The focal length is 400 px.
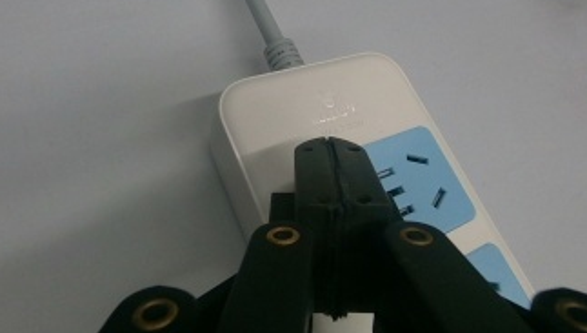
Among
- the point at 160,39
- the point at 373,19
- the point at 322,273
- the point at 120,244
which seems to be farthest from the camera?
the point at 373,19

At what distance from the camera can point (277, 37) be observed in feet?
0.498

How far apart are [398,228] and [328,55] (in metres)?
0.114

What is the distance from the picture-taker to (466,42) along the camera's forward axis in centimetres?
20.2

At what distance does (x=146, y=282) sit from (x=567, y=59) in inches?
9.60

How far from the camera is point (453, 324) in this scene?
0.054m

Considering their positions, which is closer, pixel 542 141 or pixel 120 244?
pixel 120 244

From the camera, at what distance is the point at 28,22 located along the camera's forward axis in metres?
0.139

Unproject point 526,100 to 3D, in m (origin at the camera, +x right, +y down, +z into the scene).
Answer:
(0.118, -0.033, 0.198)

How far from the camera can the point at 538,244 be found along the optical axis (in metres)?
0.166

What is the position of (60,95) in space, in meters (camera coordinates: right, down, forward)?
(-0.080, -0.024, 0.133)

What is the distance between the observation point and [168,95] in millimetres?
144

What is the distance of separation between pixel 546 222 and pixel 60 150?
0.630ft

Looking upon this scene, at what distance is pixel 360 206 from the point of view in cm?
7.8

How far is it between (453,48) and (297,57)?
0.326ft

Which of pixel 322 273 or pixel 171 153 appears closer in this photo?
pixel 322 273

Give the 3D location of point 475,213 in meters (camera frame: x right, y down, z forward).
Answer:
(0.058, 0.015, 0.126)

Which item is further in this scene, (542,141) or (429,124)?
(542,141)

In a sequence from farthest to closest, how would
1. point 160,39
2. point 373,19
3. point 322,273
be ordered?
1. point 373,19
2. point 160,39
3. point 322,273

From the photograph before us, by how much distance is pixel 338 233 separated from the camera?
0.078 m

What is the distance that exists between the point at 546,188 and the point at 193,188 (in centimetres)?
15.5

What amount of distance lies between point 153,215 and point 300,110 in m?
0.058

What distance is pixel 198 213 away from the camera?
5.18 inches
